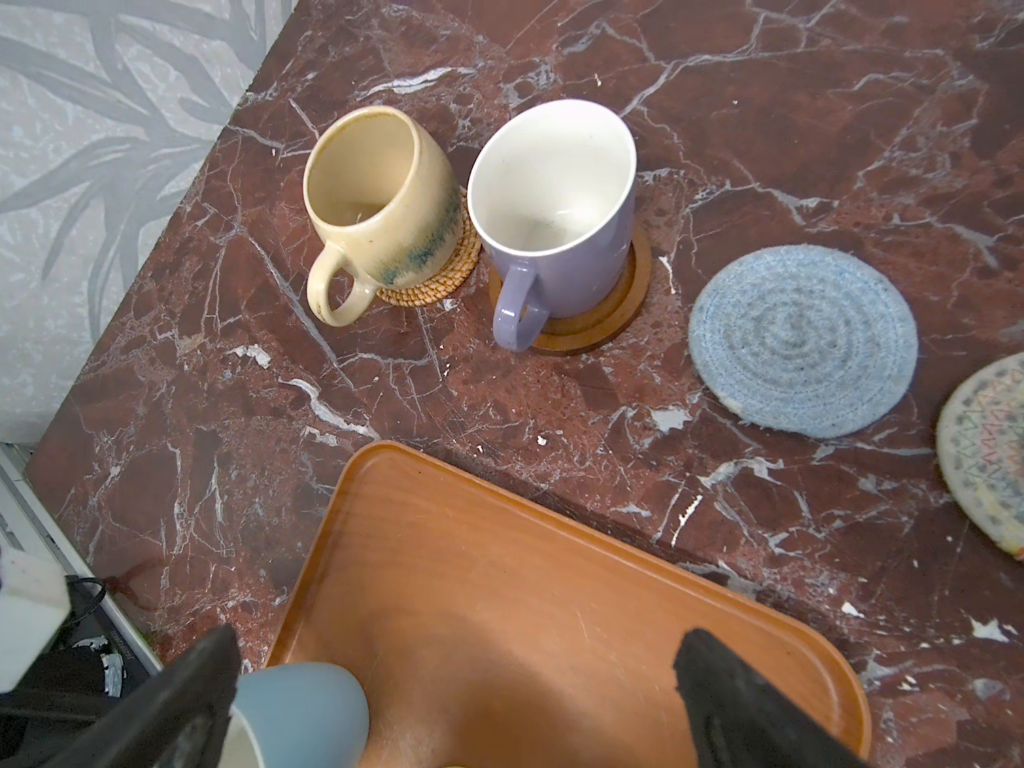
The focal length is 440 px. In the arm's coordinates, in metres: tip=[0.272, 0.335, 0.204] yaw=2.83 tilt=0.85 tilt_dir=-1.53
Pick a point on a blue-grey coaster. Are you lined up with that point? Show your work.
Blue-grey coaster: at (801, 322)
Where the gripper would land if lowered straight down: (563, 585)
Error right in the image ≈ 0.145 m
Error up in the image ≈ 0.132 m
Image right, in the arm's axes = (cos(yaw), sin(yaw)) = (cos(2.83), sin(2.83)) = (-0.952, 0.307)
Image up, in the arm's axes = (-sin(yaw), cos(yaw)) = (-0.307, -0.952)
Move = error right * image right + error up * image up = 0.145 * (-0.952, 0.307) + 0.132 * (-0.307, -0.952) = (-0.179, -0.081) m
Target = tip + move = (0.272, 0.335) + (-0.179, -0.081) = (0.093, 0.254) m
Length of the move = sqrt((-0.179)^2 + (-0.081)^2) = 0.196 m
Lined up (within 0.02 m)? 0.196 >= 0.02, so no
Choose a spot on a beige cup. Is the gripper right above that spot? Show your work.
Beige cup: at (378, 184)
Where the gripper would land if lowered straight down: (563, 585)
Error right in the image ≈ -0.108 m
Error up in the image ≈ 0.267 m
Image right, in the arm's axes = (cos(yaw), sin(yaw)) = (cos(2.83), sin(2.83)) = (-0.952, 0.307)
Image up, in the arm's axes = (-sin(yaw), cos(yaw)) = (-0.307, -0.952)
Move = error right * image right + error up * image up = -0.108 * (-0.952, 0.307) + 0.267 * (-0.307, -0.952) = (0.021, -0.287) m
Target = tip + move = (0.272, 0.335) + (0.021, -0.287) = (0.293, 0.048) m
Length of the move = sqrt(0.021^2 + (-0.287)^2) = 0.288 m
Lined up (within 0.02 m)? 0.288 >= 0.02, so no
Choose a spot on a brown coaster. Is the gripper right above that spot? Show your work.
Brown coaster: at (579, 333)
Where the gripper would land if lowered straight down: (563, 585)
Error right in the image ≈ 0.024 m
Error up in the image ≈ 0.144 m
Image right, in the arm's axes = (cos(yaw), sin(yaw)) = (cos(2.83), sin(2.83)) = (-0.952, 0.307)
Image up, in the arm's axes = (-sin(yaw), cos(yaw)) = (-0.307, -0.952)
Move = error right * image right + error up * image up = 0.024 * (-0.952, 0.307) + 0.144 * (-0.307, -0.952) = (-0.067, -0.130) m
Target = tip + move = (0.272, 0.335) + (-0.067, -0.130) = (0.205, 0.205) m
Length of the move = sqrt((-0.067)^2 + (-0.130)^2) = 0.146 m
Lined up (within 0.02 m)? 0.146 >= 0.02, so no
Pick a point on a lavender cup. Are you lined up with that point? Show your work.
Lavender cup: at (556, 165)
Where the gripper would land if lowered straight down: (563, 585)
Error right in the image ≈ 0.024 m
Error up in the image ≈ 0.225 m
Image right, in the arm's axes = (cos(yaw), sin(yaw)) = (cos(2.83), sin(2.83)) = (-0.952, 0.307)
Image up, in the arm's axes = (-sin(yaw), cos(yaw)) = (-0.307, -0.952)
Move = error right * image right + error up * image up = 0.024 * (-0.952, 0.307) + 0.225 * (-0.307, -0.952) = (-0.092, -0.207) m
Target = tip + move = (0.272, 0.335) + (-0.092, -0.207) = (0.180, 0.128) m
Length of the move = sqrt((-0.092)^2 + (-0.207)^2) = 0.227 m
Lined up (within 0.02 m)? 0.227 >= 0.02, so no
